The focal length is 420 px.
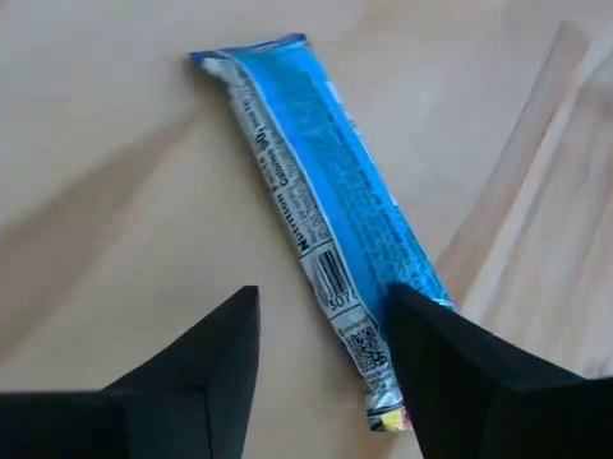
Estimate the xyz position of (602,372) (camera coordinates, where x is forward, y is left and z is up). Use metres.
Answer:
(0.127, -0.087, -0.042)

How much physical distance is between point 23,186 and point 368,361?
97 mm

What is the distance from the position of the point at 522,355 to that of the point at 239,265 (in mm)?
66

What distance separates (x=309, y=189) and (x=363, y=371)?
1.90 inches

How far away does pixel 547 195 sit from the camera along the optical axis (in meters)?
0.142

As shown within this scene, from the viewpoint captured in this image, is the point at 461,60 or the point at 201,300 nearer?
the point at 201,300

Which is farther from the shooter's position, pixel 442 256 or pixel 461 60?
pixel 461 60

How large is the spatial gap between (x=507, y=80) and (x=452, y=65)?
2.2 centimetres

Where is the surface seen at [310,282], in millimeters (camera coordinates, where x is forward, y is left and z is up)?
(111, -1, -14)

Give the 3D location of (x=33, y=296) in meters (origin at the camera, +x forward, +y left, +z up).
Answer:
(0.093, 0.064, -0.016)

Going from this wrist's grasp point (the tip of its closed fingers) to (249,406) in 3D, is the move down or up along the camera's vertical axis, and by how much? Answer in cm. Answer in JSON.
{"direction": "down", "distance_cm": 2.0}

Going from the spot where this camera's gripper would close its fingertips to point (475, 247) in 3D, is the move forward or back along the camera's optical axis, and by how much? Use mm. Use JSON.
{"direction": "forward", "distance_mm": 19}

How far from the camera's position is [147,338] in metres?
0.097

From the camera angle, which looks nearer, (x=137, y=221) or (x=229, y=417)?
(x=229, y=417)

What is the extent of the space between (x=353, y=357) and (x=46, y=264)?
0.079 metres

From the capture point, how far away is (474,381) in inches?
2.51

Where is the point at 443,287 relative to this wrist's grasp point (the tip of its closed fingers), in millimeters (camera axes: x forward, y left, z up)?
(3, -32, 3)

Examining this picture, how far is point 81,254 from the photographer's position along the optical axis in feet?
0.322

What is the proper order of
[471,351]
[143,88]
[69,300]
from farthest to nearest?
[143,88]
[69,300]
[471,351]

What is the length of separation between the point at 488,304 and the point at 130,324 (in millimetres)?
99

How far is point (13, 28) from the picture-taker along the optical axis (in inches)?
4.37

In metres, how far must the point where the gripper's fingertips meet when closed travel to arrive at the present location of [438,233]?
0.043

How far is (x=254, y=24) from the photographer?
0.133 m

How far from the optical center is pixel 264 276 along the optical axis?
0.109m

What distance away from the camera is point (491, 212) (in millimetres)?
134

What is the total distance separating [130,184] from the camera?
0.107 m

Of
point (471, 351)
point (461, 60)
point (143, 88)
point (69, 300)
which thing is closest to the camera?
point (471, 351)
